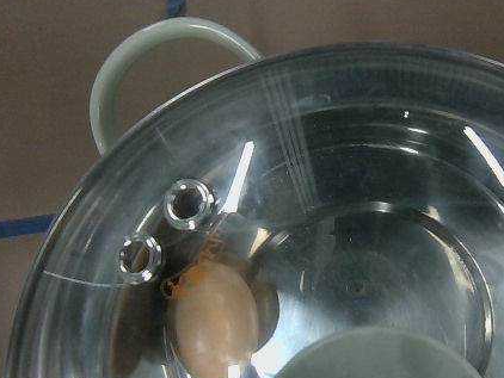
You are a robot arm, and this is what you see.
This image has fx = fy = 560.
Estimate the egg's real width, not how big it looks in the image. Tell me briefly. About 1.7 inches.
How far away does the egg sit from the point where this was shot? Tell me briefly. Roughly 10.0 inches.
